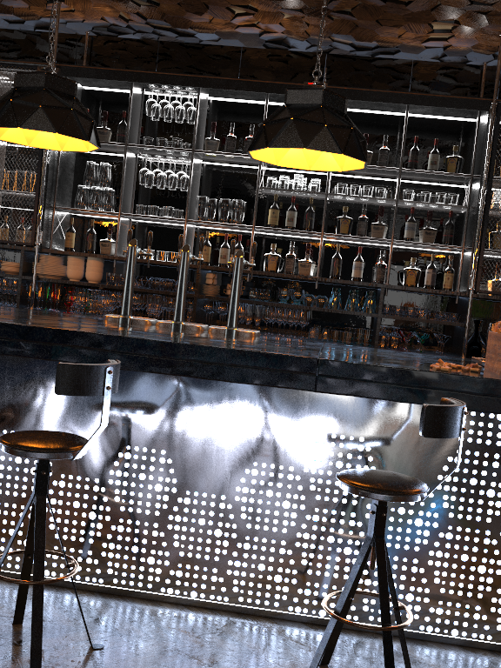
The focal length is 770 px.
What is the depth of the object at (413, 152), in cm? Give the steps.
Endpoints: (417, 136), (409, 169)
Actual size: about 27.7 cm
Size in the image = sqrt((417 - 409)^2 + (169 - 136)^2) = 34 px
Depth = focal length * actual size / size in the image = 770 * 27.7 / 34 = 627.3 cm
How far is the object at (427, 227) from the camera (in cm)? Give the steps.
Endpoints: (429, 211), (428, 243)
Actual size: about 26.5 cm
Size in the image = sqrt((429 - 428)^2 + (243 - 211)^2) = 32 px
Depth = focal length * actual size / size in the image = 770 * 26.5 / 32 = 637.7 cm
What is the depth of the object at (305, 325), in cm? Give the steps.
Endpoints: (306, 310), (303, 337)
Actual size: about 22.6 cm
Size in the image = sqrt((306 - 303)^2 + (337 - 310)^2) = 27 px
Depth = focal length * actual size / size in the image = 770 * 22.6 / 27 = 644.5 cm
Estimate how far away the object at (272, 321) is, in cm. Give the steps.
Endpoints: (271, 307), (275, 333)
Actual size: about 22.0 cm
Size in the image = sqrt((275 - 271)^2 + (333 - 307)^2) = 26 px
Depth = focal length * actual size / size in the image = 770 * 22.0 / 26 = 651.5 cm
